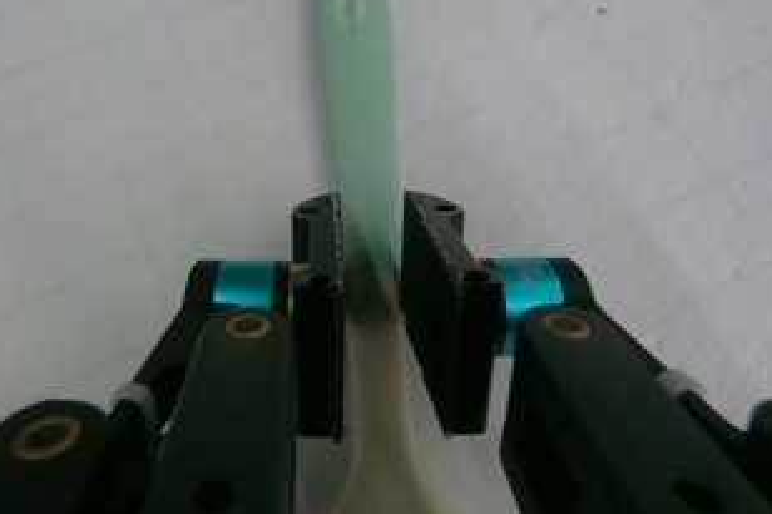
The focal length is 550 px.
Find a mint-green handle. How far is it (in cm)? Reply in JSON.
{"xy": [354, 51], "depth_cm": 13.2}
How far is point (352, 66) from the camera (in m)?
0.131
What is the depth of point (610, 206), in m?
0.118
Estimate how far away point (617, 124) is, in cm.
12.5
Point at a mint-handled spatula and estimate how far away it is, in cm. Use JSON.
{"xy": [387, 492], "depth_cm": 8.7}
